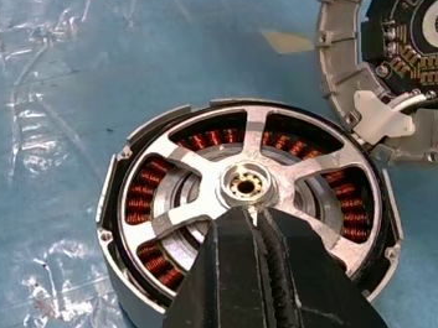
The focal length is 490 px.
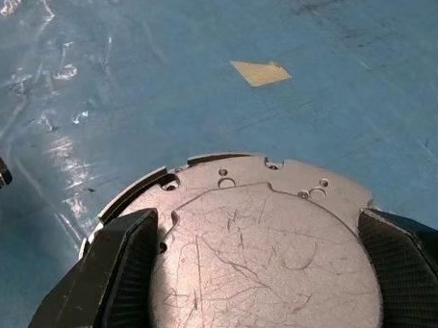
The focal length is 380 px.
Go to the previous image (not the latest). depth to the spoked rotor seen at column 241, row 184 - 0.136 metres
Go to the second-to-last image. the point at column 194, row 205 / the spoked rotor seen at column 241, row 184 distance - 0.015 metres
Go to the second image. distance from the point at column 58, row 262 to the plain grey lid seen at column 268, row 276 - 0.091 metres
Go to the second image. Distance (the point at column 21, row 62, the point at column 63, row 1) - 0.075 metres
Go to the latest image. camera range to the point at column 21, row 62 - 0.225 metres
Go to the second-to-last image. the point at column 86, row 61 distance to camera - 0.247 metres
